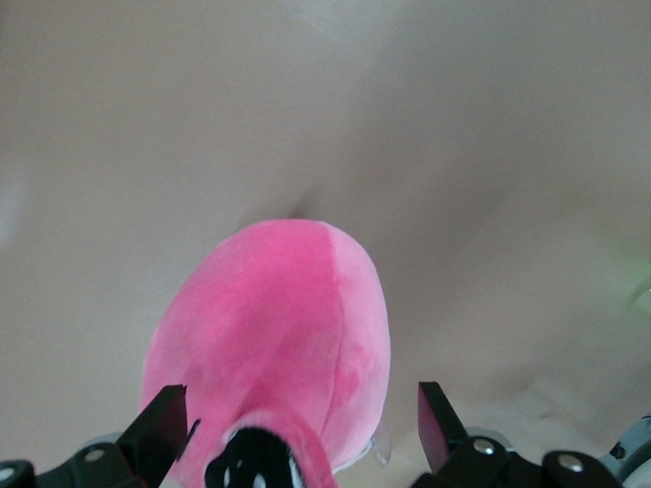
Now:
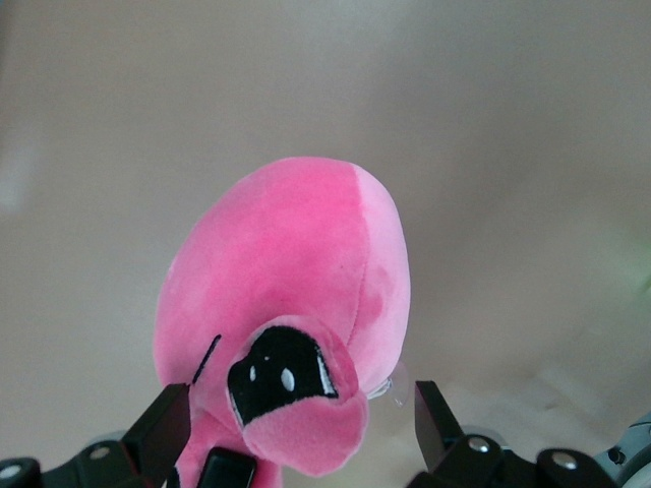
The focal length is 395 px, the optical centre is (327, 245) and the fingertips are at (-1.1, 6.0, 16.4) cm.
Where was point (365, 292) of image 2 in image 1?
[340, 371]
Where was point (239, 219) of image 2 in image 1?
[216, 298]
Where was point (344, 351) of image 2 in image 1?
[317, 444]
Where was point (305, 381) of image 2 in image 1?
[277, 487]
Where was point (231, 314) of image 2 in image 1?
[210, 399]
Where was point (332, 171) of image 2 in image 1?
[307, 241]
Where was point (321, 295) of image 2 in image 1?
[296, 380]
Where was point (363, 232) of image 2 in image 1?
[337, 309]
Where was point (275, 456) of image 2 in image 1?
out of view
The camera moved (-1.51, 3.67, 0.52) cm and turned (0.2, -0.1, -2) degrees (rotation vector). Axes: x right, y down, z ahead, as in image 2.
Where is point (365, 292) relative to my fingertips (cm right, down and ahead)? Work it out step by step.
Same point in image 1: (340, 371)
Lens distortion: small
Without the rotation = (340, 371) rotated by (-0.2, 0.1, 2) degrees = (336, 373)
Disparity in y = 373 - 292 = 81 px
Pixels from centre = 373 - 245 = 128 px
Depth = (focal length * move down - pixels from centre * move ahead) / disparity = (395 * 3.67 - 128 * 0.52) / 81 = (1449.65 - 66.56) / 81 = 1383.09 / 81 = 17.1 cm
Right of the camera = (x - centre x) * depth / focal length = (365 - 327) * 17.1 / 395 = 1.6 cm
Down from the camera = (y - centre y) * depth / focal length = (292 - 245) * 17.1 / 395 = 2.0 cm
From the fingertips = (right, down, depth) - fingertips = (1.6, 2.0, 17.1) - (-1.1, 6.0, 16.4) = (2.7, -4.0, 0.7) cm
Between the fingers? no
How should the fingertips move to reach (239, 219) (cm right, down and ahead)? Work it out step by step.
Same point in image 1: (216, 298)
Lens distortion: small
Without the rotation = (216, 298) rotated by (-0.2, 0.1, 2) degrees = (215, 295)
Disparity in y = 295 - 219 = 76 px
Pixels from centre = 295 - 245 = 50 px
Depth = (focal length * move down - pixels from centre * move ahead) / disparity = (395 * 3.67 - 50 * 0.52) / 76 = (1449.65 - 26) / 76 = 1423.65 / 76 = 18.7 cm
Right of the camera = (x - centre x) * depth / focal length = (239 - 327) * 18.7 / 395 = -4.2 cm
Down from the camera = (y - centre y) * depth / focal length = (219 - 245) * 18.7 / 395 = -1.2 cm
From the fingertips = (right, down, depth) - fingertips = (-4.2, -1.2, 18.7) - (-1.1, 6.0, 16.4) = (-3.1, -7.2, 2.3) cm
Between the fingers? no
